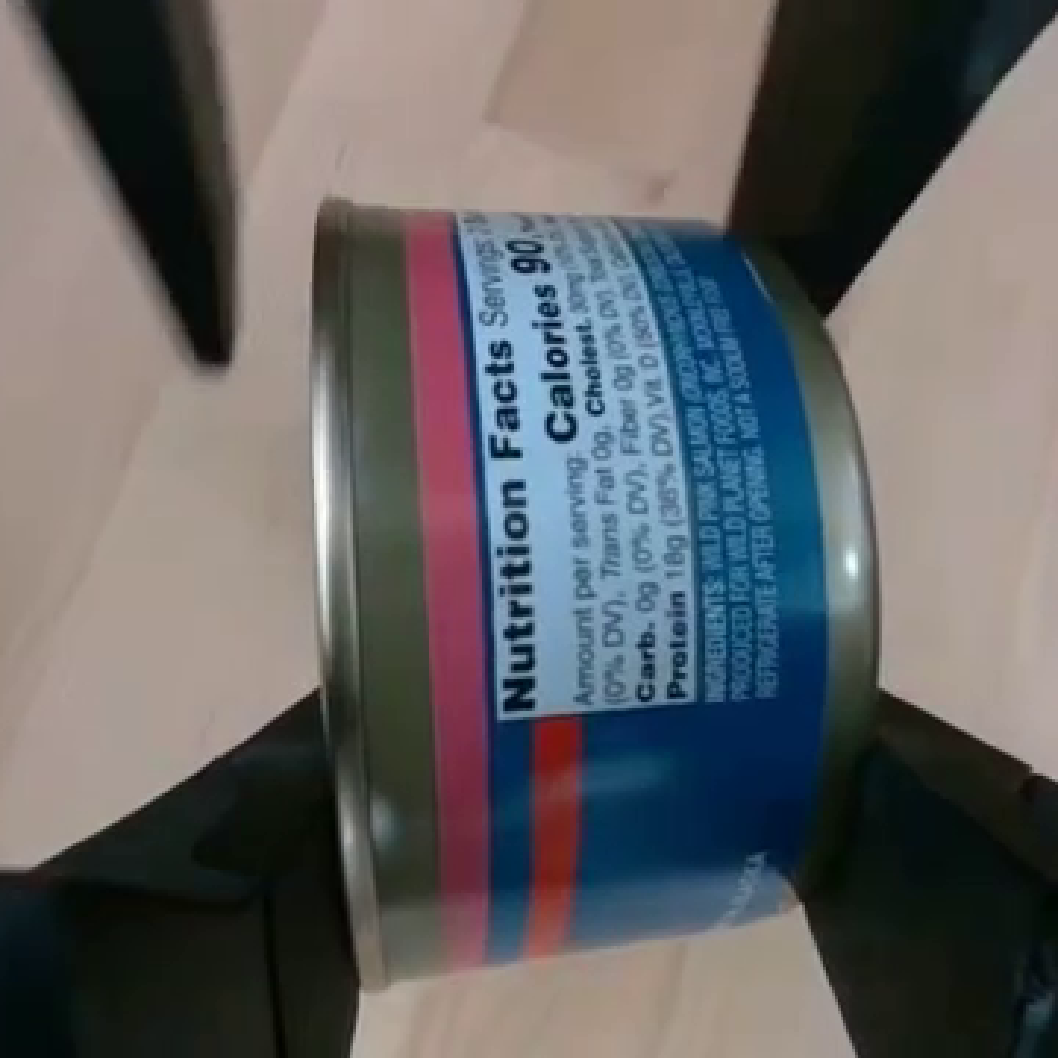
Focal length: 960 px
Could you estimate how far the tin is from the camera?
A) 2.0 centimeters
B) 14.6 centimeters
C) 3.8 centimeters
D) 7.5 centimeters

D

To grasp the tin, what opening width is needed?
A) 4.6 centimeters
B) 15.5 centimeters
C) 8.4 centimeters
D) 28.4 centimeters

A

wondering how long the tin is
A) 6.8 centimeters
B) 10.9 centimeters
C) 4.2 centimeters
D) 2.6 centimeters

A

